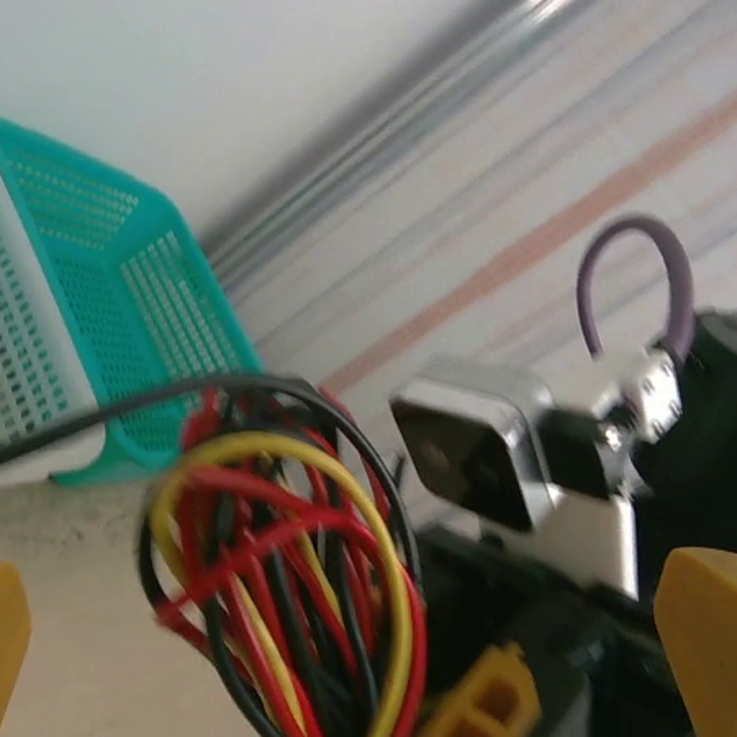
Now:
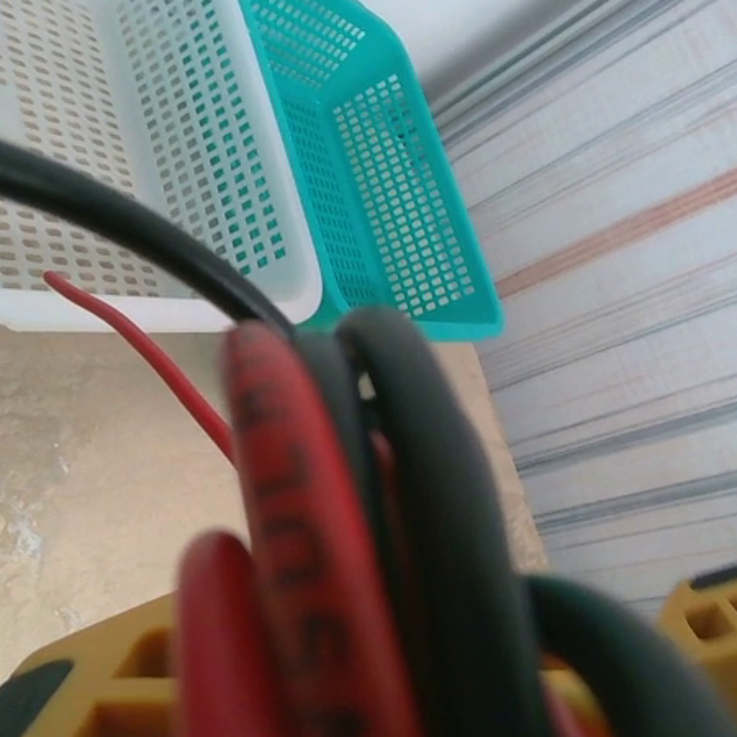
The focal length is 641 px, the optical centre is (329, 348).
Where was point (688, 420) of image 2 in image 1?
hidden
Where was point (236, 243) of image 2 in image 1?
[20, 400]
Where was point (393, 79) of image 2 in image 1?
[170, 235]
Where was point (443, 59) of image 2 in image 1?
[215, 217]
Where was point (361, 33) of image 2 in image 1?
[135, 199]
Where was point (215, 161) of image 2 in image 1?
out of view
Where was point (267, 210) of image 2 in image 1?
[47, 366]
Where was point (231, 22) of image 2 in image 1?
[0, 204]
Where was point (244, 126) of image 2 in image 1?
[18, 293]
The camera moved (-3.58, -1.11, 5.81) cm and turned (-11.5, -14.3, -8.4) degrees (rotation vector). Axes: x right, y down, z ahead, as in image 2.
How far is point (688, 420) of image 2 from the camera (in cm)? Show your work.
In image 1: hidden, so can't triangulate
Depth by eye ≈ 70.3 cm
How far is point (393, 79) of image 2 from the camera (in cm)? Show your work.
In image 1: (170, 235)
Lens distortion: small
Without the rotation = (170, 235) rotated by (11.5, 14.3, 8.4) degrees = (357, 89)
Shift in x = 357 - 393 = -36 px
Pixels from centre = 357 - 329 = 28 px
Depth = (focal length * move right - pixels from centre * move ahead) / shift = (641 * (-3.58) - 28 * 5.81) / (-36) = (-2294.78 - 162.68) / (-36) = -2457.46 / (-36) = 68.3 cm
